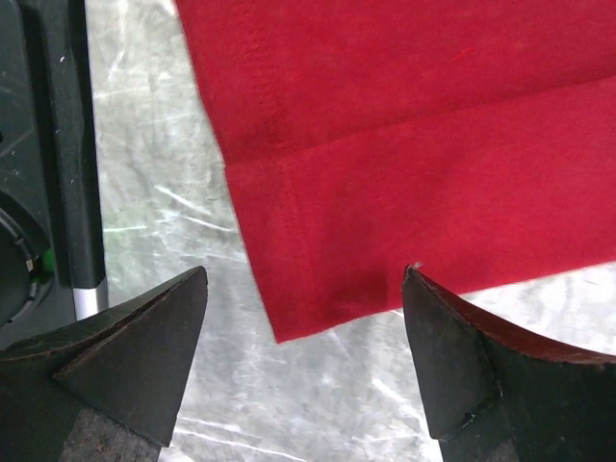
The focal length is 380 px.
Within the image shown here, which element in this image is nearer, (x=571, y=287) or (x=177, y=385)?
(x=177, y=385)

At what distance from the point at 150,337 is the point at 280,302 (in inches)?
2.88

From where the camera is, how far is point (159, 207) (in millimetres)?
159

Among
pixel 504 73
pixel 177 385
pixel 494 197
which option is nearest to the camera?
pixel 177 385

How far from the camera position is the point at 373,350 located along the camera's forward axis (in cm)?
19.8

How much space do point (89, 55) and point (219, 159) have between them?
5.7 cm

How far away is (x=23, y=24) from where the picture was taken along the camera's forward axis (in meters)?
0.12

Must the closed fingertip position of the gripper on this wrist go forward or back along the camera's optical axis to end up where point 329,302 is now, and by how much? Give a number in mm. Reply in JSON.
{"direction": "forward", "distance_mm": 23}

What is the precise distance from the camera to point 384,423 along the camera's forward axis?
224 mm

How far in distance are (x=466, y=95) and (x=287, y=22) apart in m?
0.07

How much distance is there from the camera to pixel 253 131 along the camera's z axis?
0.14 metres

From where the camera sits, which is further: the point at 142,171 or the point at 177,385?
the point at 142,171

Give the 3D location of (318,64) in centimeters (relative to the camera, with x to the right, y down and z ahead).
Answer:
(0.1, -5.8, 13.3)

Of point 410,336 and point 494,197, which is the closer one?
point 410,336

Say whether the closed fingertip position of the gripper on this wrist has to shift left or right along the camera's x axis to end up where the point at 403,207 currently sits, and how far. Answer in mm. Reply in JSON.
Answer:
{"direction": "right", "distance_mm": 42}

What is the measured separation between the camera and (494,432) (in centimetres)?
7.1

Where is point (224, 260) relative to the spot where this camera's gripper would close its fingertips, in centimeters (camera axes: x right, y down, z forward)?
(-3.6, -0.4, 2.2)

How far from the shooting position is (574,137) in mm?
150

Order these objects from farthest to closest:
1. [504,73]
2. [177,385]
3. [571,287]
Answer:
[571,287] > [504,73] > [177,385]

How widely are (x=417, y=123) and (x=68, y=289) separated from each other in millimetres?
170

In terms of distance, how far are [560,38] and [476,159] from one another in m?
0.05

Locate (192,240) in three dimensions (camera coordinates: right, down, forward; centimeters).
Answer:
(-5.4, 0.5, 16.6)

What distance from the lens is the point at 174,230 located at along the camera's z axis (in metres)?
0.16

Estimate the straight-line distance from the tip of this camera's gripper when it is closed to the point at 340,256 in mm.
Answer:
23

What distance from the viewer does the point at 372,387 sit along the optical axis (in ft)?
0.69

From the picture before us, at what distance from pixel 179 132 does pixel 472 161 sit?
116mm

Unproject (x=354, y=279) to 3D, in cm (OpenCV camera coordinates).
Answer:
(1.7, 2.3, 17.0)
